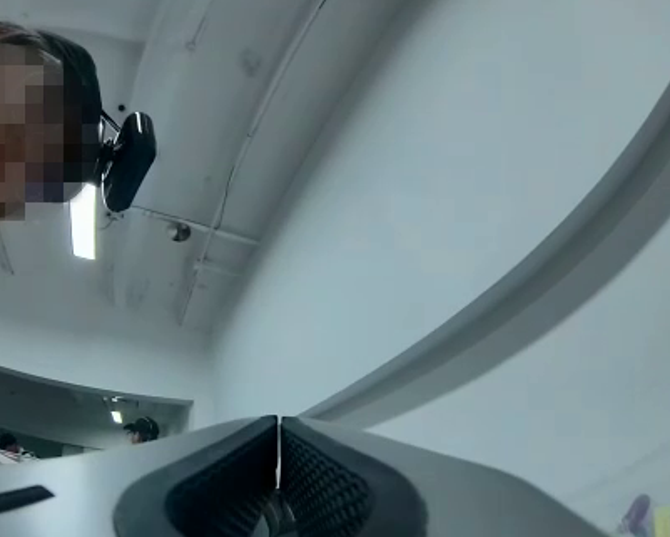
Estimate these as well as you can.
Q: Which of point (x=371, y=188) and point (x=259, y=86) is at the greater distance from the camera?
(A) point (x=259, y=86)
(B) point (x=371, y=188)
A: (A) point (x=259, y=86)
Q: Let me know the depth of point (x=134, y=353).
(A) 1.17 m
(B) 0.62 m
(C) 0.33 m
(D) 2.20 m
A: (D) 2.20 m
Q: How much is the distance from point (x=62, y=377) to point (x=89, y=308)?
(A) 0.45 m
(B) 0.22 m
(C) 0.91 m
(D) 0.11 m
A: (C) 0.91 m
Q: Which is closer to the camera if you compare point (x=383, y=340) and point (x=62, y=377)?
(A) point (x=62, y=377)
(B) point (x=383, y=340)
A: (B) point (x=383, y=340)
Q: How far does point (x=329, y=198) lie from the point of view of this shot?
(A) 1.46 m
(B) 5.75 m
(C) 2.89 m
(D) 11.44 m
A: (A) 1.46 m
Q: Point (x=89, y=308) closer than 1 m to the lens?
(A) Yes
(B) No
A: (B) No
